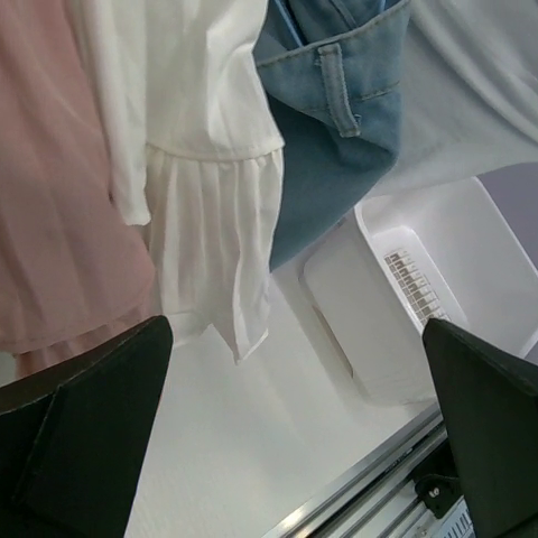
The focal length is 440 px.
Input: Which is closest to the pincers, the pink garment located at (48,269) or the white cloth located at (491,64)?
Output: The pink garment is the closer one.
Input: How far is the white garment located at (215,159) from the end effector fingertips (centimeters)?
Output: Around 12.1 cm, I'd say.
